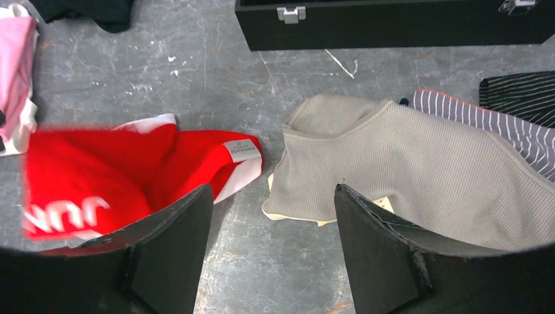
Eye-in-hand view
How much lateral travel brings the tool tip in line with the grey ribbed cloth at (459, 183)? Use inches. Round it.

6 inches right, more or less.

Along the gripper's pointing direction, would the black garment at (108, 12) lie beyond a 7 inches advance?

Yes.

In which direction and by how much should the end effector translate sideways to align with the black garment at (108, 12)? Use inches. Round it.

That's 10 inches left.

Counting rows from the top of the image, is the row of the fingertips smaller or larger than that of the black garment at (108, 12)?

The row number is larger for the fingertips.

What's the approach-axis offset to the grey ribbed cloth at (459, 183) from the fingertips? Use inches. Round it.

Close to 2 inches.

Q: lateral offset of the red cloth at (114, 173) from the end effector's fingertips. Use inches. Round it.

6 inches left.

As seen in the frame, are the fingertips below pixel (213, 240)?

No.

